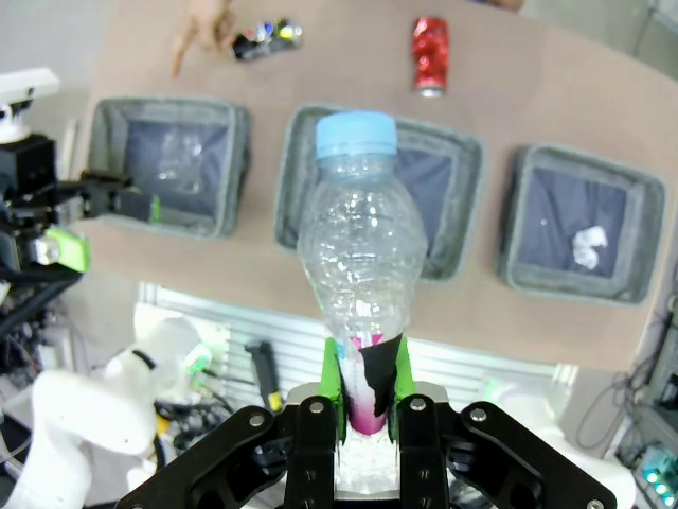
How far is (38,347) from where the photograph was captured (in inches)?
70.88

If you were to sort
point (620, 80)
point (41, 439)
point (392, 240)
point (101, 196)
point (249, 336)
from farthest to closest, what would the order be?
1. point (249, 336)
2. point (620, 80)
3. point (41, 439)
4. point (101, 196)
5. point (392, 240)

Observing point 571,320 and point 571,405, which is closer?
point 571,320

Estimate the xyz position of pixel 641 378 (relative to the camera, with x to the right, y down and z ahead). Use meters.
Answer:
(1.528, 0.582, 1.473)

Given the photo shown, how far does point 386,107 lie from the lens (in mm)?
590

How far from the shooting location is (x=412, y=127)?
545 millimetres

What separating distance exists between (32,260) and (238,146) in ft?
1.371

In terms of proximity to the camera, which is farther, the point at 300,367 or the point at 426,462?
the point at 300,367

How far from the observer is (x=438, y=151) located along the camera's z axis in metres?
0.586

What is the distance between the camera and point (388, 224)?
130 millimetres

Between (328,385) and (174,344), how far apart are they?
746 mm

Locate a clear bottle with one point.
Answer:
(360,266)

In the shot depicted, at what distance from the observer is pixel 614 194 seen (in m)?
0.558

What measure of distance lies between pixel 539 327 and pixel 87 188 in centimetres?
69.2

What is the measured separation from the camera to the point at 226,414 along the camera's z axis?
2.792ft

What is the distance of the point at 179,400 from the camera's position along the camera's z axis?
0.826 meters

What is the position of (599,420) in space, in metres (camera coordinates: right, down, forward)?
(1.319, 0.798, 1.542)

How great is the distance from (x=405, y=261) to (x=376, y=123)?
5.0 centimetres
